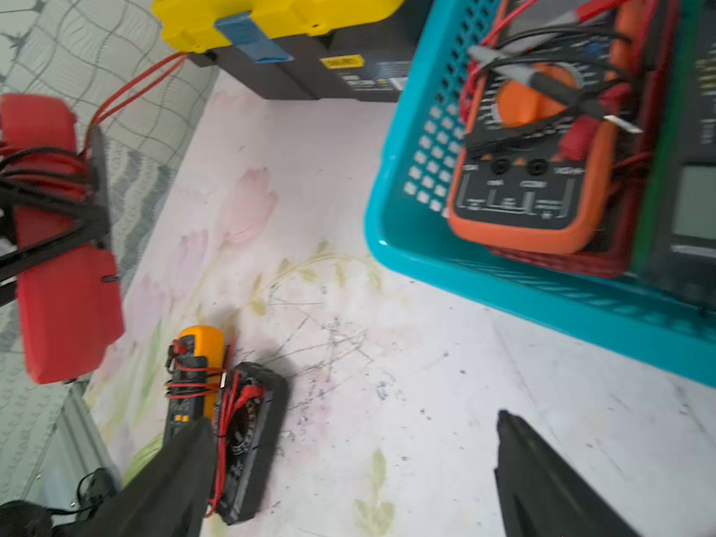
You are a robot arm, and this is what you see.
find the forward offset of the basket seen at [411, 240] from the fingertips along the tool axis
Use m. 0.147 m.
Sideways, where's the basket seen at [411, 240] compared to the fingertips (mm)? 38 mm to the right, roughly.
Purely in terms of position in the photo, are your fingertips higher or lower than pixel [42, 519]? The fingertips are higher in the photo.
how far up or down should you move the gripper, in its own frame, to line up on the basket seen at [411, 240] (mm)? Move 27 mm down.
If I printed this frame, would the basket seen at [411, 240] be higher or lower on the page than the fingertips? In the frame, the basket seen at [411, 240] appears higher than the fingertips.
